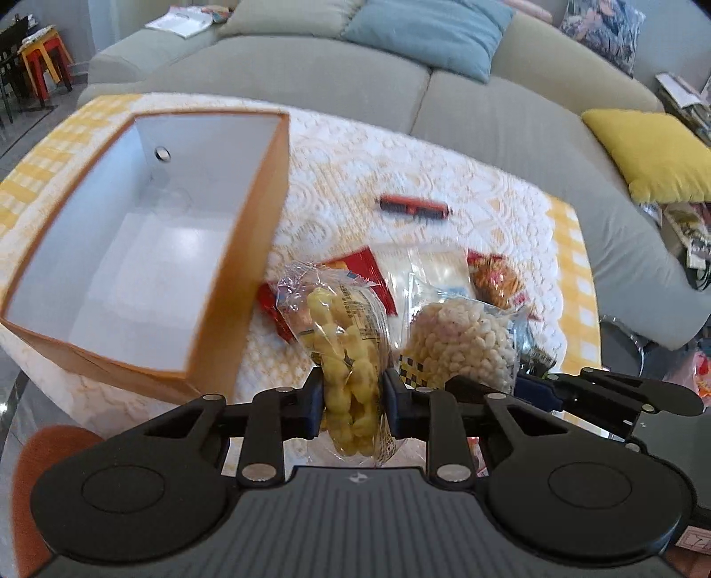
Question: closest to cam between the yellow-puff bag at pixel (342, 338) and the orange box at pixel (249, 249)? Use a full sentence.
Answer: Checking the yellow-puff bag at pixel (342, 338) against the orange box at pixel (249, 249), the one with less depth is the yellow-puff bag.

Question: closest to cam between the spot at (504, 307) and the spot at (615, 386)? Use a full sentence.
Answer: Checking the spot at (504, 307) against the spot at (615, 386), the one with less depth is the spot at (615, 386).

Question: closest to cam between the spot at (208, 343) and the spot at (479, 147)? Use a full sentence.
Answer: Checking the spot at (208, 343) against the spot at (479, 147), the one with less depth is the spot at (208, 343).

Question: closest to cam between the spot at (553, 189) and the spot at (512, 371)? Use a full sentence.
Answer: Checking the spot at (553, 189) against the spot at (512, 371), the one with less depth is the spot at (512, 371).

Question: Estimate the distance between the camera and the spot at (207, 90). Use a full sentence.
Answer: The distance between the lens and the spot at (207, 90) is 0.562 meters.

